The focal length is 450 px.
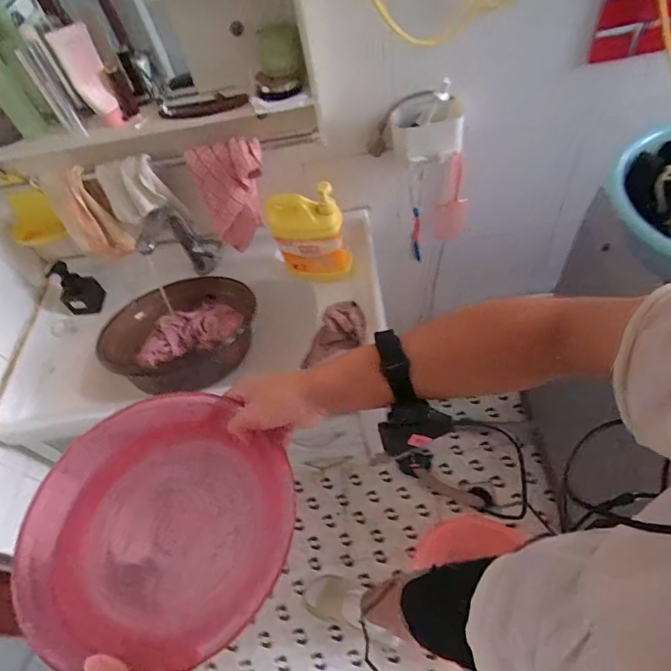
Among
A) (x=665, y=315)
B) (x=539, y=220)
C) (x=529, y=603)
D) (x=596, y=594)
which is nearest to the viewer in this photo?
(x=665, y=315)

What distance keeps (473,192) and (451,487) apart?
0.860 meters

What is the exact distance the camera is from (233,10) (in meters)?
0.652

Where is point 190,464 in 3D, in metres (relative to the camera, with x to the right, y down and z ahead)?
(-0.162, 0.144, 0.500)

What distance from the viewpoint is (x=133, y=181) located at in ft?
2.671

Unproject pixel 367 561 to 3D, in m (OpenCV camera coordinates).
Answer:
(0.092, 0.649, 1.283)

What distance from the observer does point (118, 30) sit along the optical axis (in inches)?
62.83

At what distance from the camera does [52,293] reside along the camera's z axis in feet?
3.517

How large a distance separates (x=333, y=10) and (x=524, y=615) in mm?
916

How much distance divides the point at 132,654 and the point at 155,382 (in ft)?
1.780

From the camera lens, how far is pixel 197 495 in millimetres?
490

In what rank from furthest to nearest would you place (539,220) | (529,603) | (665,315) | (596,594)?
(539,220)
(529,603)
(596,594)
(665,315)

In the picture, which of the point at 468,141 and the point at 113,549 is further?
the point at 468,141

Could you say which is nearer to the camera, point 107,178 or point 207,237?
point 107,178

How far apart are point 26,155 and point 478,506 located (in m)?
1.383

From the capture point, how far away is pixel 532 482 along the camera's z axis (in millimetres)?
1336

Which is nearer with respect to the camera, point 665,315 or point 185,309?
point 665,315

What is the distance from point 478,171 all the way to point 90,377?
3.362 ft

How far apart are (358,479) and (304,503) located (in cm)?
18.7

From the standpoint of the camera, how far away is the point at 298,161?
888 mm

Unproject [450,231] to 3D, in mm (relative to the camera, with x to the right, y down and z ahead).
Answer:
(284, -256, 1099)

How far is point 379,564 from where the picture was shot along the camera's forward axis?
4.181ft

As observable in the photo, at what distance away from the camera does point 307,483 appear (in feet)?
4.638
